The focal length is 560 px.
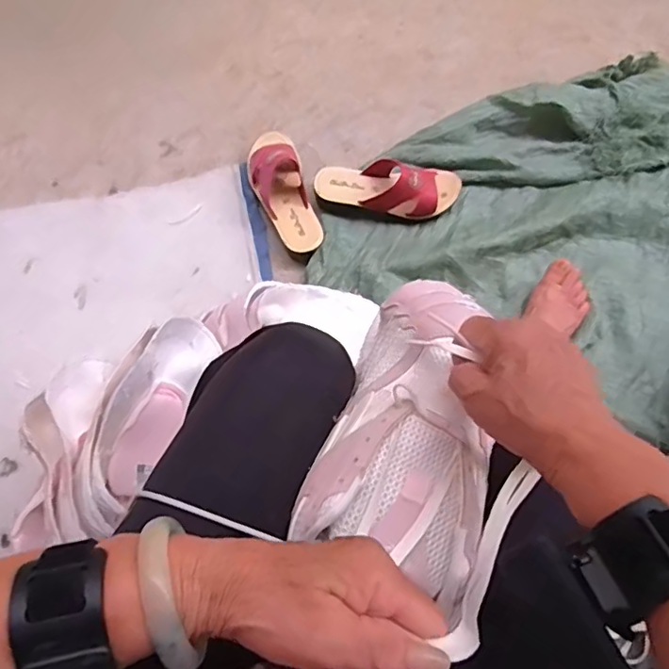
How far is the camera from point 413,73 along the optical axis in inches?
38.77

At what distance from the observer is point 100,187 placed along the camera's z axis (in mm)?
900

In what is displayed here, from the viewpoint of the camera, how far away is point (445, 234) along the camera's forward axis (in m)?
0.861

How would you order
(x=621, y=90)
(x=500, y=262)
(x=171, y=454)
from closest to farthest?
(x=171, y=454) < (x=500, y=262) < (x=621, y=90)

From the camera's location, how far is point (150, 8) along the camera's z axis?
3.326ft

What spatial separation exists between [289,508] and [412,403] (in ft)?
0.352

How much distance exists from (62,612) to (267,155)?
728 millimetres

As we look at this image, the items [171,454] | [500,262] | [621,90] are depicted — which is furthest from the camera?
[621,90]

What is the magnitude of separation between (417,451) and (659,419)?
1.942 ft

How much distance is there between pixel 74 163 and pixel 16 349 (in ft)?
1.063

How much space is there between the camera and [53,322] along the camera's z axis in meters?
0.812

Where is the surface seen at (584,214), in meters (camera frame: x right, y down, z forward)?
(0.381, -0.183, 0.846)

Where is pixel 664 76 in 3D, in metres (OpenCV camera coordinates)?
(0.561, -0.438, 0.943)

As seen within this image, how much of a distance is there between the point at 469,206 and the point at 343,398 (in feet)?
1.929

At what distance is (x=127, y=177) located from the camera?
904 millimetres

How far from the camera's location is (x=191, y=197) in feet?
2.909

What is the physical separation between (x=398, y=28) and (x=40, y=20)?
0.670 m

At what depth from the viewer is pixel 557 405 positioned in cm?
27.4

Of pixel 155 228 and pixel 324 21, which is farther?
pixel 324 21

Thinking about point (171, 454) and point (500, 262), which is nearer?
point (171, 454)

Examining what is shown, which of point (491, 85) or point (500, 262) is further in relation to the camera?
point (491, 85)

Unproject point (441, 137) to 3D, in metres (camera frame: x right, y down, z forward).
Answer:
(0.175, -0.322, 0.906)

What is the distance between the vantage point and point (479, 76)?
39.02 inches
